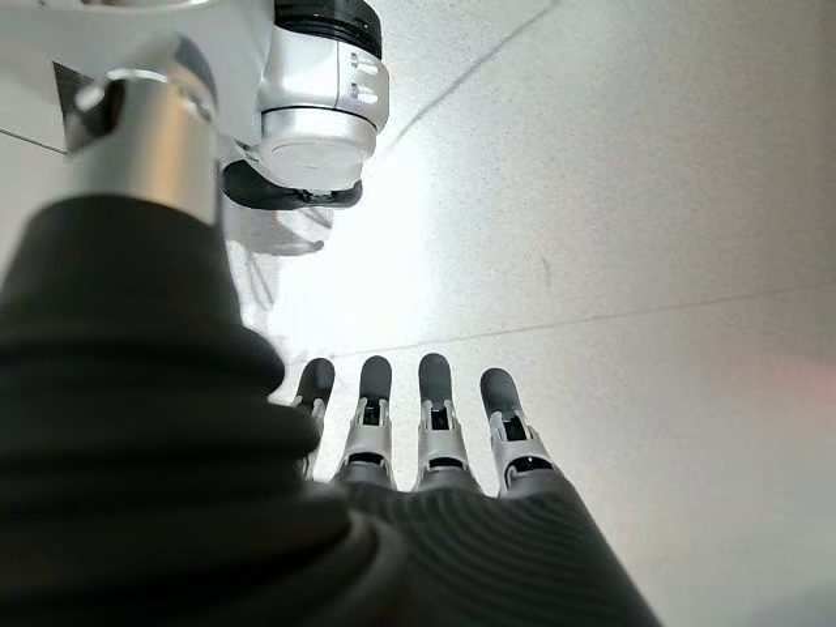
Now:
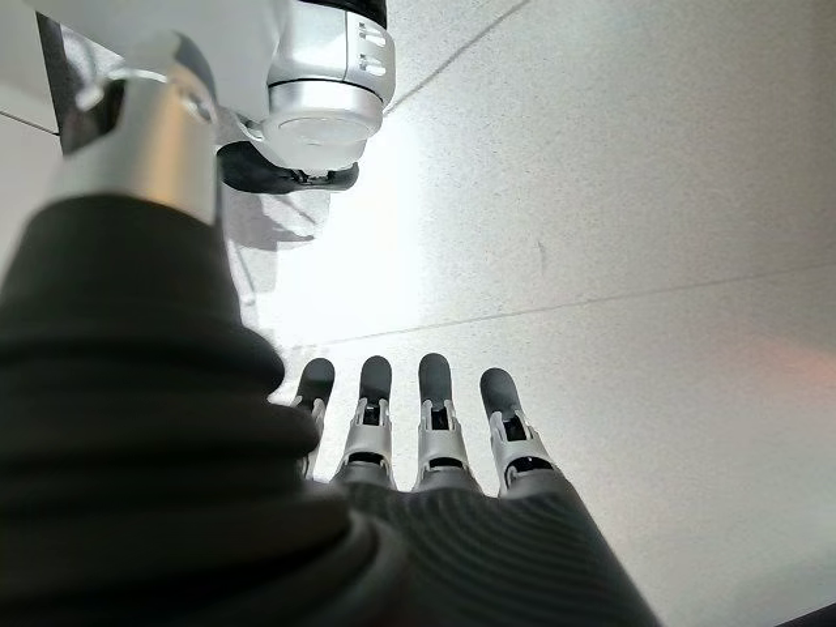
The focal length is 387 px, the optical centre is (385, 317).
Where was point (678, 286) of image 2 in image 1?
[686, 304]
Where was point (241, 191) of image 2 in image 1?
[244, 206]
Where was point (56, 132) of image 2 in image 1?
[64, 150]
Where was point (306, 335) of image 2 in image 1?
[308, 349]
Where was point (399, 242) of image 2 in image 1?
[402, 258]
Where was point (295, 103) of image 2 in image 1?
[288, 129]
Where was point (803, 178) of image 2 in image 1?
[813, 194]
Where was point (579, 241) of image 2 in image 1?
[584, 257]
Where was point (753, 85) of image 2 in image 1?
[760, 102]
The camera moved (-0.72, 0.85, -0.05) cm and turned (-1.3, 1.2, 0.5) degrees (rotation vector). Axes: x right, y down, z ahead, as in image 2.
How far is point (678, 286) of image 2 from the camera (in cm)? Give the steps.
Match in image 1: (686, 304)
Lens distortion: small
Without the rotation = (686, 304) rotated by (1.3, -1.2, -0.5) degrees = (673, 293)
Shift in y = 293 - 286 = 7 px, too small to triangulate
Depth ~ 54.1 cm
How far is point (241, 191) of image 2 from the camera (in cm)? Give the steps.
Match in image 1: (244, 206)
Lens distortion: small
Without the rotation = (244, 206) rotated by (1.3, -1.2, -0.5) degrees = (233, 197)
Shift in x = 233 - 241 = -8 px, too small to triangulate
Depth ~ 47.2 cm
